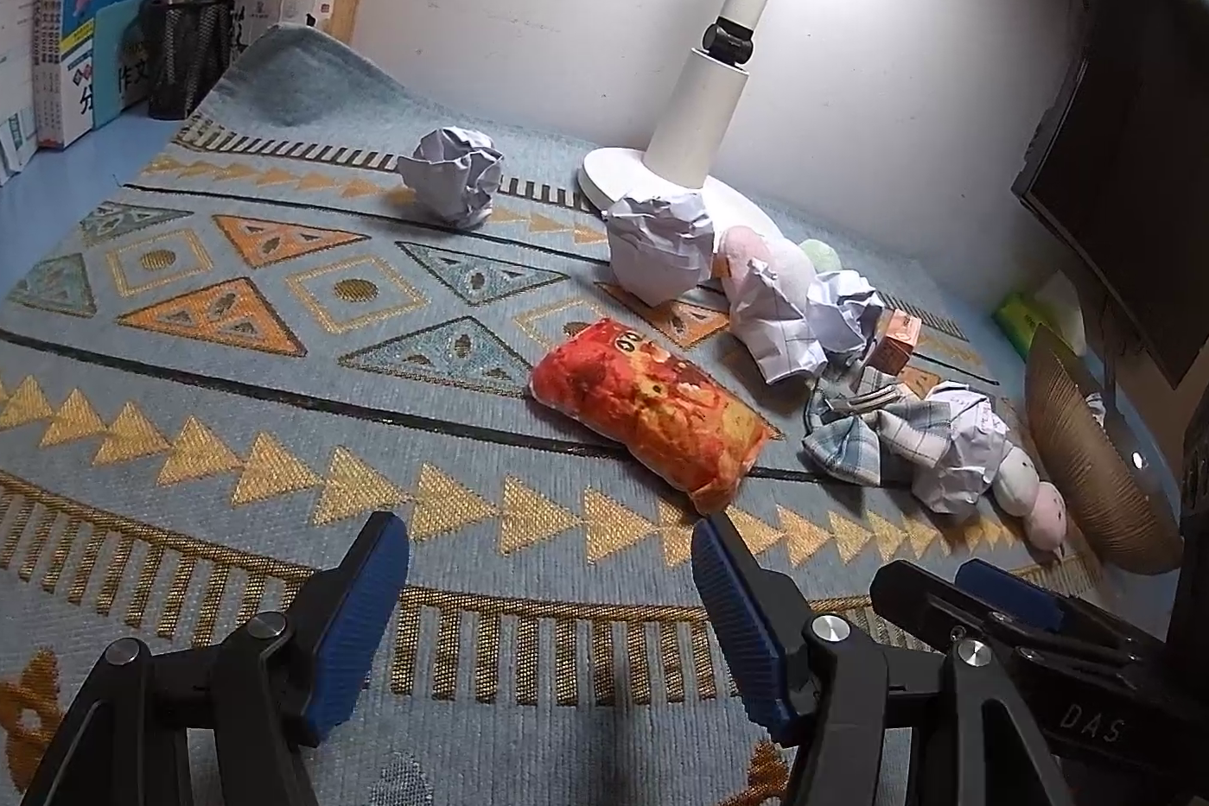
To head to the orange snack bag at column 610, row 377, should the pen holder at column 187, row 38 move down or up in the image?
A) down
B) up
A
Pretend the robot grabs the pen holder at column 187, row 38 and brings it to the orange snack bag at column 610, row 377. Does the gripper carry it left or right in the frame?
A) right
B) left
A
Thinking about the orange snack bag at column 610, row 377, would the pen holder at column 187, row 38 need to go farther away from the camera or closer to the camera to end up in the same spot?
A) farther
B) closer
B
